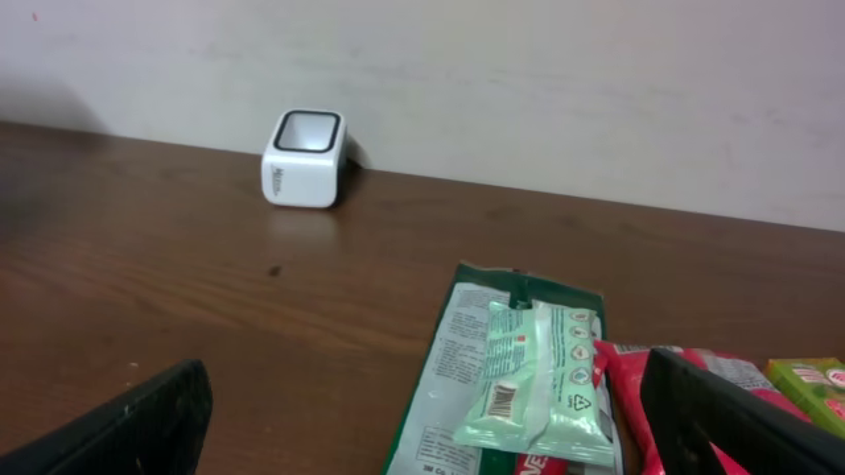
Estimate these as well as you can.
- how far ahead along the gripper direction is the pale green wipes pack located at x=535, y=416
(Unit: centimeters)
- 10.8cm
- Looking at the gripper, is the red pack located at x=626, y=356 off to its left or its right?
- Right
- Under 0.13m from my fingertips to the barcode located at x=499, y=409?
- No
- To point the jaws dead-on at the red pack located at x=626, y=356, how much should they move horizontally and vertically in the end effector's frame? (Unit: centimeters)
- Right 14.8cm / down 13.4cm
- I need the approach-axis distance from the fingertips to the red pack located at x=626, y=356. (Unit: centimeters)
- 17.1cm
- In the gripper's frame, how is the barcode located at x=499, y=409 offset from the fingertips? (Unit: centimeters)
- Right 4.8cm / down 12.9cm / forward 11.7cm
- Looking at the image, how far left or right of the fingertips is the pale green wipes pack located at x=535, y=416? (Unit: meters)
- Right 0.066m
